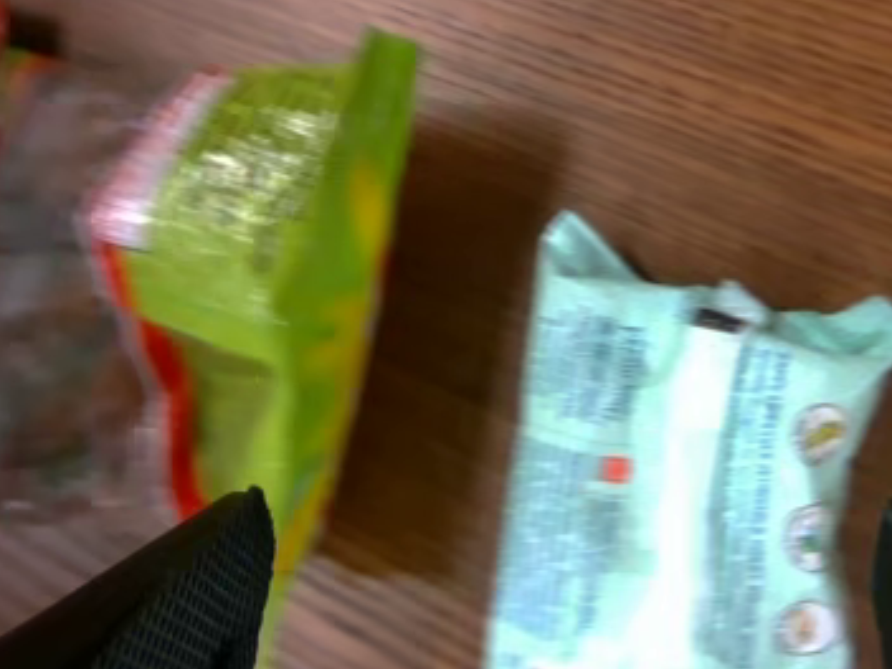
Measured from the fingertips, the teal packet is 67 millimeters away.
